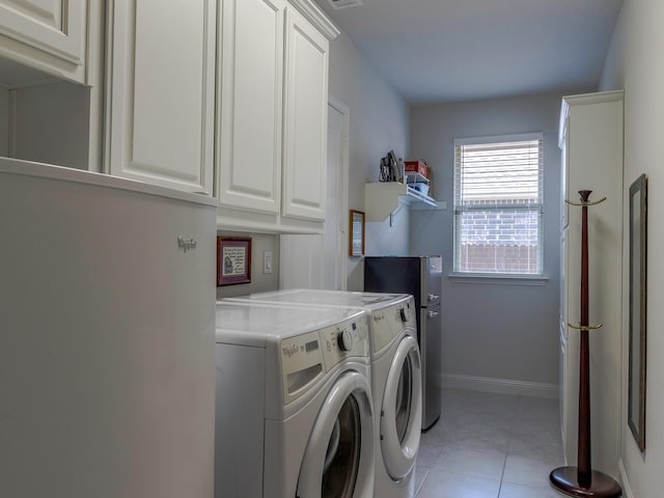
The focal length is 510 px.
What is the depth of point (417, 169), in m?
4.191
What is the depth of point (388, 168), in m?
3.766
